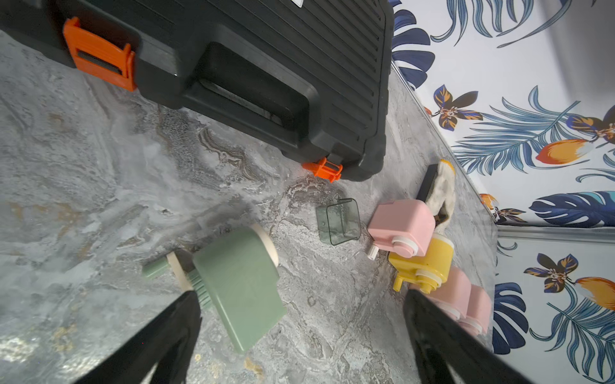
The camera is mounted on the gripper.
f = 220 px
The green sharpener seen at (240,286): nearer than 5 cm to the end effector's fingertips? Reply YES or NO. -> NO
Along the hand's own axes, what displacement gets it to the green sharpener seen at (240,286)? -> 5.3 cm left; 6.7 cm down; 6.2 cm forward
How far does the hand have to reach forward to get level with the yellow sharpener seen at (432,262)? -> 17.3 cm
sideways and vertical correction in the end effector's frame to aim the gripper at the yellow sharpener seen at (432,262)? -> 19.5 cm right; 15.9 cm down
